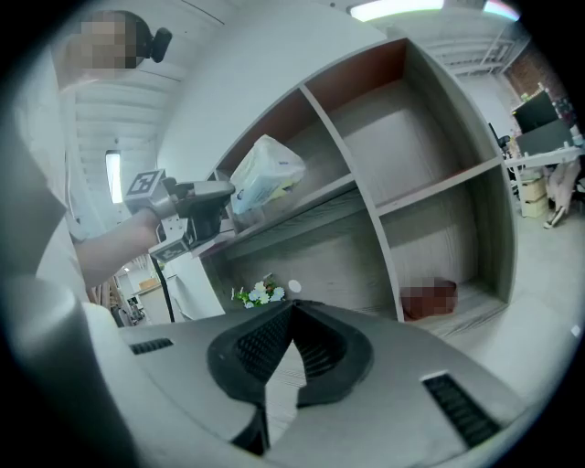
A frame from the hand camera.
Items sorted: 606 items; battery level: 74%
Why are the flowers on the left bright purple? They aren't purple; they're mostly white.
Measure how far the pack @ 268,172 and point 217,269 are from each other. ~53.9 cm
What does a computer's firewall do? It filters network traffic to block unwanted or unsafe connections.
is the camera less than 43 cm away from point 196,276
(Y/N) N
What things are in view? Shelving unit, grippers, plastic-wrapped pack, flowers, reddish-brown item, desk, ceiling lights
Less than 40 cm from the camera: is that where the pack @ 268,172 is? (Y/N) Y
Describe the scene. A gripper's dark jaws point toward a tilted wooden shelving unit in a bright indoor room. Another gripper, with an arm reaching toward it from the left, is at a white plastic-wrapped pack on a shelf. A reddish-brown item, small flowers and a desk area in the background are also in view.
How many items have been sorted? 606 items
